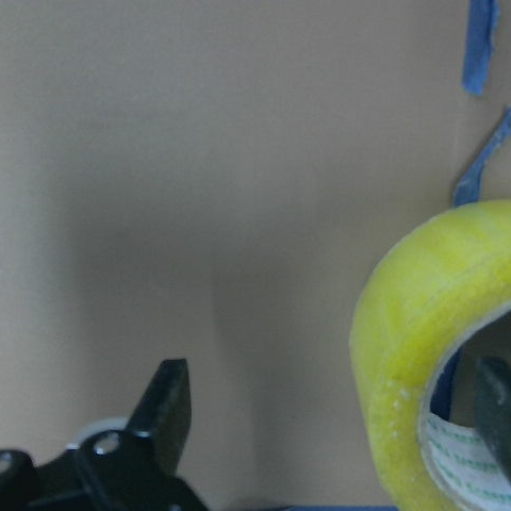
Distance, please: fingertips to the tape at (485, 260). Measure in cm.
That's about 5.9 cm.
